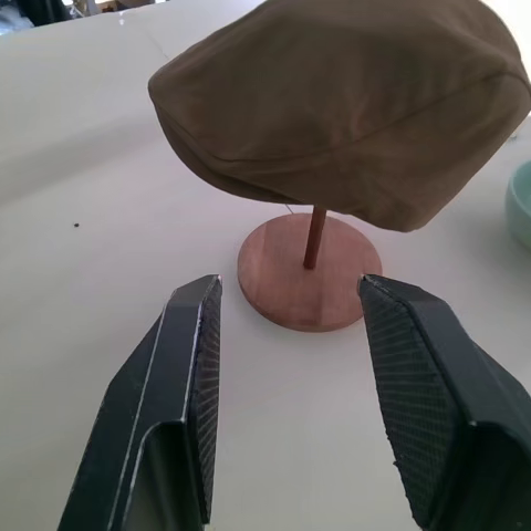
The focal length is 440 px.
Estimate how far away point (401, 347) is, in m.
0.076
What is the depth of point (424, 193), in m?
0.239
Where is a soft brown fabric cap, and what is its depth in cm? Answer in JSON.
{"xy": [362, 110], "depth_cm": 22.2}
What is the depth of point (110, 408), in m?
0.062
